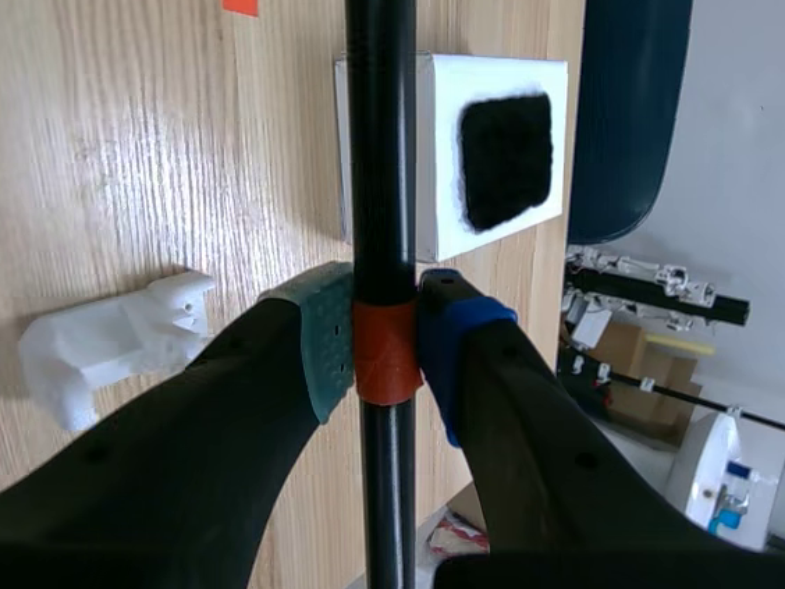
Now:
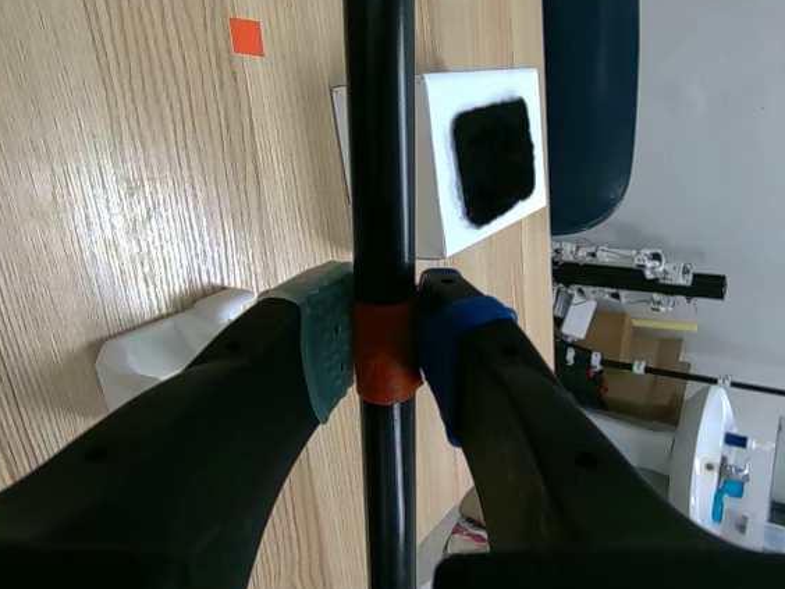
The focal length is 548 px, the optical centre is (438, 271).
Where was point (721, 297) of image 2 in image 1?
[742, 323]
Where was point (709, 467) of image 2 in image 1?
[707, 494]
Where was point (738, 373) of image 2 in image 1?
[749, 405]
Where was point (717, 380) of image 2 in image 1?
[727, 409]
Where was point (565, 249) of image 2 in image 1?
[586, 255]
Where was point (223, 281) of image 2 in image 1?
[186, 262]
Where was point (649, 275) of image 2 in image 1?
[669, 291]
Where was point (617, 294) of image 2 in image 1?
[634, 307]
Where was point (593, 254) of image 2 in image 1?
[614, 263]
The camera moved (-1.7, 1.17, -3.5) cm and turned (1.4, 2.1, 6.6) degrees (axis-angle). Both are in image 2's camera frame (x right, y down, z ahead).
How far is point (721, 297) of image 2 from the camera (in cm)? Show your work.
Same point in image 1: (742, 323)
Lens distortion: small
Without the rotation = (742, 323) rotated by (-1.4, -2.1, -6.6) degrees = (721, 302)
Parallax in y = 302 - 297 = 5 px, too small to triangulate
Depth by eye ≈ 173.0 cm
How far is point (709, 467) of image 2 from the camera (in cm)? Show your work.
Same point in image 1: (707, 494)
Lens distortion: small
Without the rotation = (707, 494) rotated by (-1.4, -2.1, -6.6) degrees = (709, 474)
Parallax in y = 474 - 467 = 7 px, too small to triangulate
Depth by eye ≈ 199.6 cm
